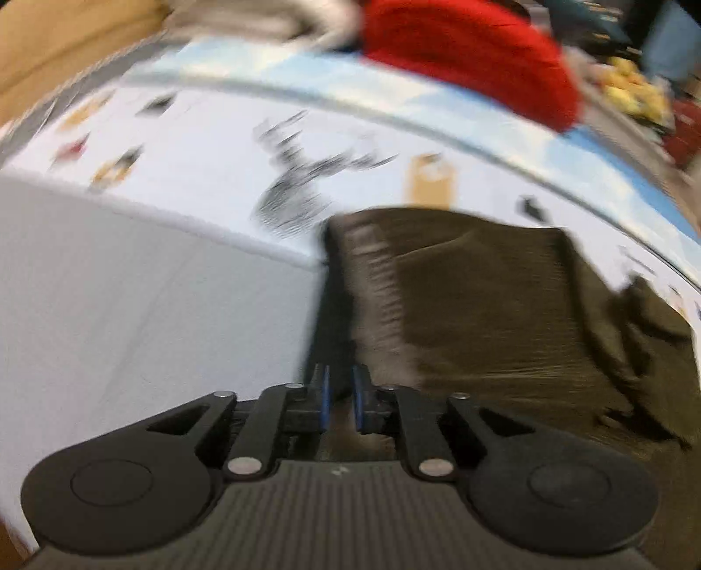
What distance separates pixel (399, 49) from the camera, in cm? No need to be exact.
58 cm

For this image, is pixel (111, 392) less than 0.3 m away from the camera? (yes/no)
Yes

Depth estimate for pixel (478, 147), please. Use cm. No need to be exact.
49 cm

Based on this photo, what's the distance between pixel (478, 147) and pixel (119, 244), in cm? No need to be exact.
53 cm

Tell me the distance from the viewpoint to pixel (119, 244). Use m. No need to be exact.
0.26 m

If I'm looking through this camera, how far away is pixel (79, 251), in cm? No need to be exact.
25 cm

